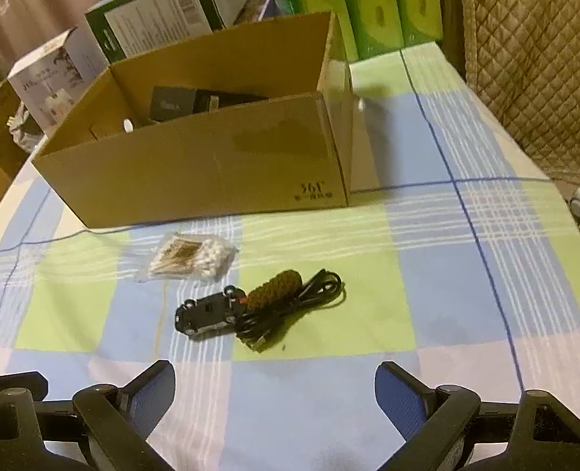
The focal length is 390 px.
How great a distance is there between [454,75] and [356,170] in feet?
0.799

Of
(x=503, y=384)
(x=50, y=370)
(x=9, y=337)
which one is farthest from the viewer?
(x=9, y=337)

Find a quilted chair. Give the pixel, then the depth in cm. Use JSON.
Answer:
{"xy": [548, 38], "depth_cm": 55.8}

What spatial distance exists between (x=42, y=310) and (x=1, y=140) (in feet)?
3.555

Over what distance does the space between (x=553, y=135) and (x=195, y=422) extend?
0.844 m

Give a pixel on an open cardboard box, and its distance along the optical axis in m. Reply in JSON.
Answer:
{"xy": [202, 166], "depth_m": 0.363}

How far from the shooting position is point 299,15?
0.429m

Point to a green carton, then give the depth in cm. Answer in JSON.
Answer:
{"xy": [170, 6], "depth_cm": 49.0}

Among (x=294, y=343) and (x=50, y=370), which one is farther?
(x=50, y=370)

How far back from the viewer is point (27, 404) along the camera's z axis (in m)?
0.068

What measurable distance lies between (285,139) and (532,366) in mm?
266

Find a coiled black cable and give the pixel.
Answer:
(293, 296)

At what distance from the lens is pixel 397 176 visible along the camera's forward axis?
1.302 ft

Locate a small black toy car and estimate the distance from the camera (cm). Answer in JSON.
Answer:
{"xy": [210, 313], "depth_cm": 32.3}

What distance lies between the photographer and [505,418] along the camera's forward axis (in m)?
0.076

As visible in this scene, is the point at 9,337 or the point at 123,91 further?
the point at 123,91

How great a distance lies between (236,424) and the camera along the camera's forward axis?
270 millimetres

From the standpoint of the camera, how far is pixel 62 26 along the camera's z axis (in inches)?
55.73

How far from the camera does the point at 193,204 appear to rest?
0.409 meters

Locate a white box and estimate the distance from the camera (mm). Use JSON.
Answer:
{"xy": [56, 81], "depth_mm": 592}

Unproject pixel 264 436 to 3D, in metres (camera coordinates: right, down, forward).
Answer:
(-0.018, 0.143, 0.260)

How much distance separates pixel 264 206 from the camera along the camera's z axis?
0.399 meters

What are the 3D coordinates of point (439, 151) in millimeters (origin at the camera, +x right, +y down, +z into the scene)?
(162, -94, 406)
